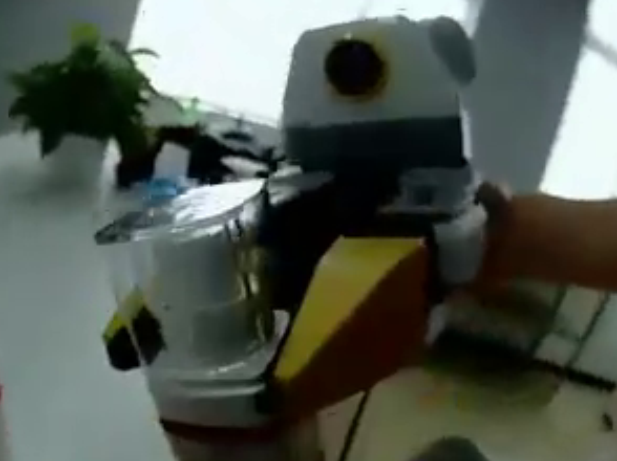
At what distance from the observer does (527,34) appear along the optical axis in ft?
6.523

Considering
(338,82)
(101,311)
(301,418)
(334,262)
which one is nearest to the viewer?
(301,418)

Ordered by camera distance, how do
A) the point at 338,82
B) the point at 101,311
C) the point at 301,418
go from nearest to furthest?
the point at 301,418 < the point at 338,82 < the point at 101,311

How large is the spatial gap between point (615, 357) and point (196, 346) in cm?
316.0

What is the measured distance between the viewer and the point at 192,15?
2101mm

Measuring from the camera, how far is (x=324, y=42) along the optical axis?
0.172m

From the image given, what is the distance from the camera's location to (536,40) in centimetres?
199.4

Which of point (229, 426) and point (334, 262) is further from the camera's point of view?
point (334, 262)

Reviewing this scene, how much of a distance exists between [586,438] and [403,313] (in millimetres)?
2458

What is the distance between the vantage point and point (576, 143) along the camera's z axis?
2.133m

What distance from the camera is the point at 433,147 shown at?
16.7cm

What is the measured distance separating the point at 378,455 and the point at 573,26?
234.5 cm

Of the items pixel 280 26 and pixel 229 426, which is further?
pixel 280 26

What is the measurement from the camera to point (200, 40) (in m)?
2.146

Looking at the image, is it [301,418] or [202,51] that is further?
[202,51]

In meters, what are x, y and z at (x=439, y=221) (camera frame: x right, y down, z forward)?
(0.037, -0.003, 0.122)

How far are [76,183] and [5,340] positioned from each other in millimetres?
591

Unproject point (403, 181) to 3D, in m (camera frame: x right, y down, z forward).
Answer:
(0.034, -0.018, 0.157)

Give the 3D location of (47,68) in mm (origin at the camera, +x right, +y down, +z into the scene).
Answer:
(-552, -379, 809)

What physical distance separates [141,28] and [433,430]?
2.386 meters

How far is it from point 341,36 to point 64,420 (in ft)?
1.198

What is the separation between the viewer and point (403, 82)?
16.5 centimetres

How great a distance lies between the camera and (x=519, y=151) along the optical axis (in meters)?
2.178
